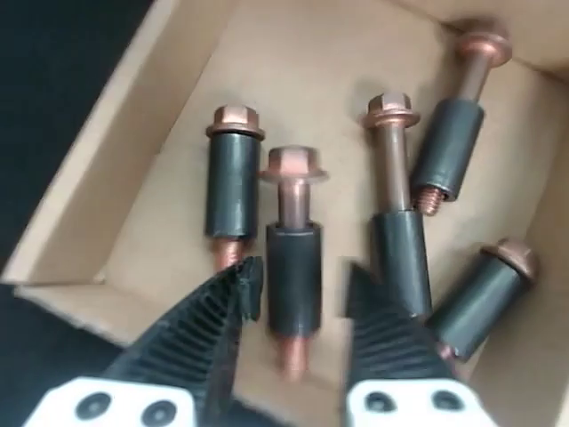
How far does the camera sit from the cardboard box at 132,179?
13.6 centimetres
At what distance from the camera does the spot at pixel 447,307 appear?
13.2 centimetres
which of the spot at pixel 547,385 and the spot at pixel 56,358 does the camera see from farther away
The spot at pixel 56,358
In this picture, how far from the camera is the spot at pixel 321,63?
15.2 centimetres
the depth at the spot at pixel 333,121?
15.0 centimetres
